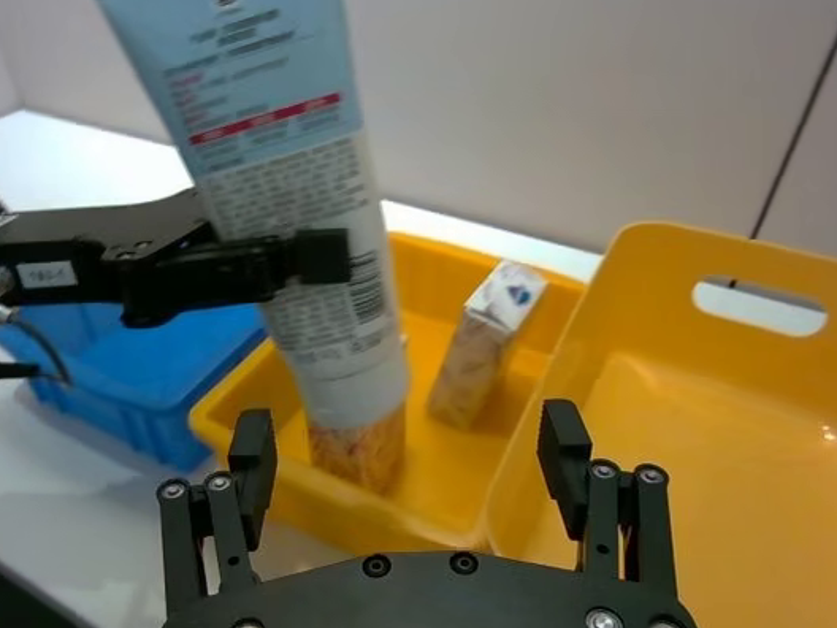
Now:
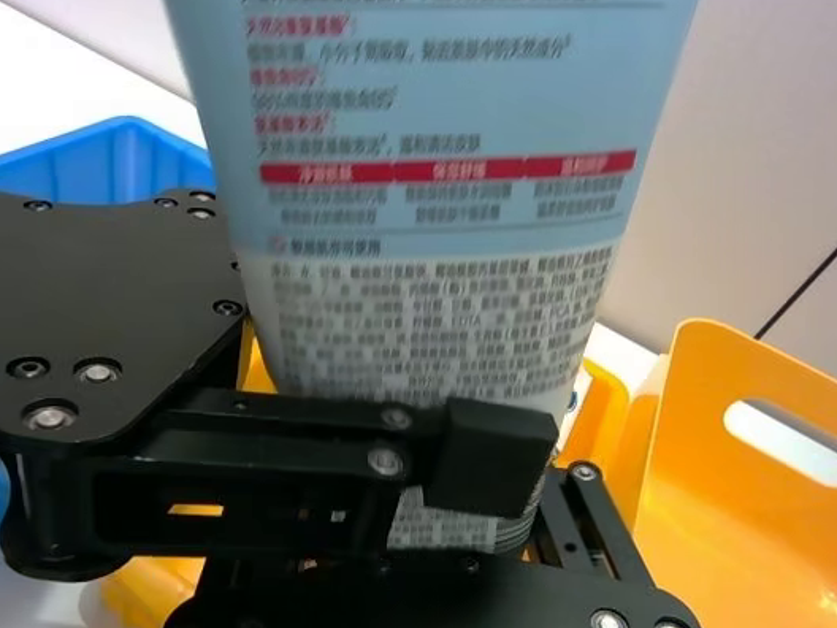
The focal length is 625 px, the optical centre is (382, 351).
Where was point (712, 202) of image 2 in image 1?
[663, 130]
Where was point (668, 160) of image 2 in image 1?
[616, 107]
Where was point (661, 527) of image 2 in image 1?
[664, 402]
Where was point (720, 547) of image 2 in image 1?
[721, 411]
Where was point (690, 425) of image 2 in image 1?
[667, 312]
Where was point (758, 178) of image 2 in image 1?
[691, 100]
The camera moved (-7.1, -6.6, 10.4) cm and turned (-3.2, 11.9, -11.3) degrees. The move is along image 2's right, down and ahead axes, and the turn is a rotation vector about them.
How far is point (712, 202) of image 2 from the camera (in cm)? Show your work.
In image 1: (663, 130)
Lens distortion: small
Corrected for the turn = (663, 130) rotated by (3.2, -11.9, 11.3) degrees = (561, 152)
Disparity in x = 561 − 712 = -151 px
Pixels from centre = 561 − 382 = 179 px
Depth = (focal length × move right − pixels from centre × move ahead) / disparity = (625 × (-7.1) − 179 × 10.4) / (-151) = (-4437.5 − 1861.6) / (-151) = -6299.1 / (-151) = 41.7 cm
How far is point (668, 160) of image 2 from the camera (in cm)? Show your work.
In image 1: (616, 107)
Lens distortion: small
Corrected for the turn = (616, 107) rotated by (3.2, -11.9, 11.3) degrees = (525, 119)
Disparity in x = 525 − 668 = -143 px
Pixels from centre = 525 − 382 = 143 px
Depth = (focal length × move right − pixels from centre × move ahead) / disparity = (625 × (-7.1) − 143 × 10.4) / (-143) = (-4437.5 − 1487.2) / (-143) = -5924.7 / (-143) = 41.4 cm
